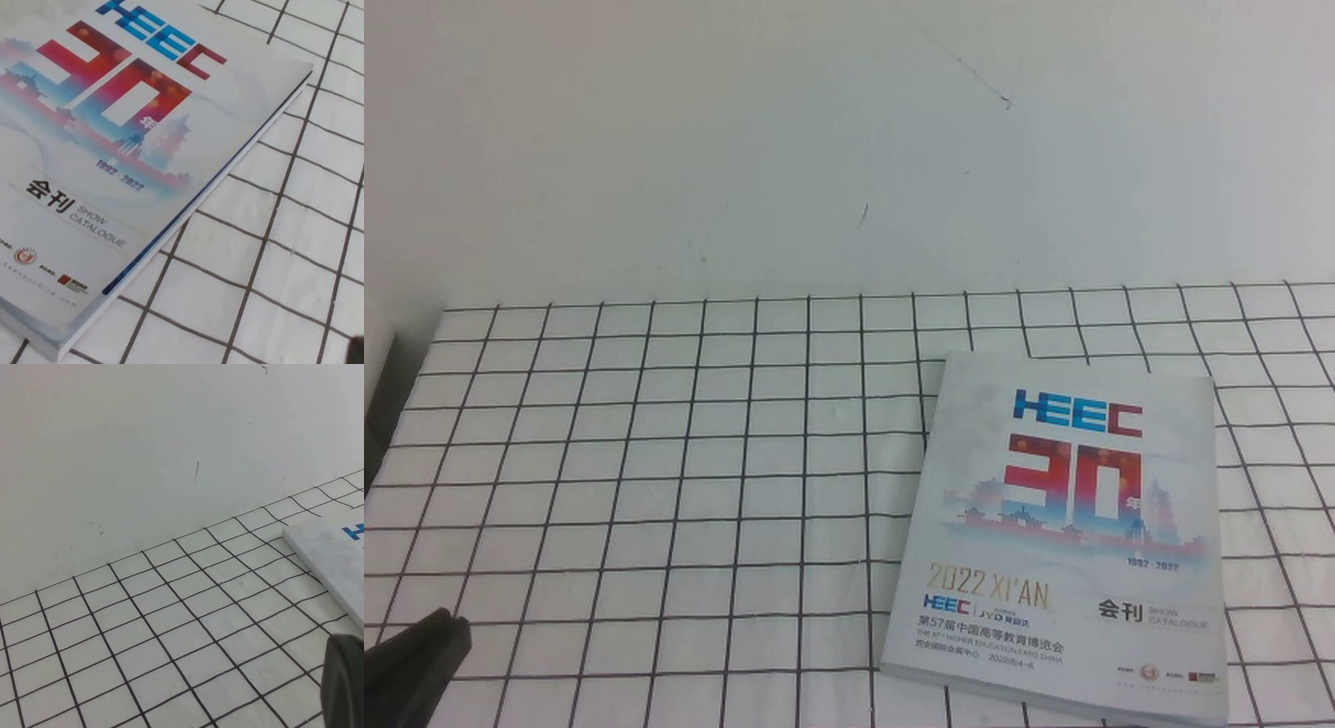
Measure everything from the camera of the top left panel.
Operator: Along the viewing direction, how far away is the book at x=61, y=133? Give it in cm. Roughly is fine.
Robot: 40 centimeters
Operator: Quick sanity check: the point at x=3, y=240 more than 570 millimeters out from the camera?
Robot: no
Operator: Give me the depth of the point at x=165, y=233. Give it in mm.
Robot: 370 millimeters
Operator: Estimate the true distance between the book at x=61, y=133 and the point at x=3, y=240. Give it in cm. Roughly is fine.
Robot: 9 centimeters
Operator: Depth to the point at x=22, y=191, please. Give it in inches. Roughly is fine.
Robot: 14 inches
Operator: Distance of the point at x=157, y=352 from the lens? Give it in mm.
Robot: 337 millimeters
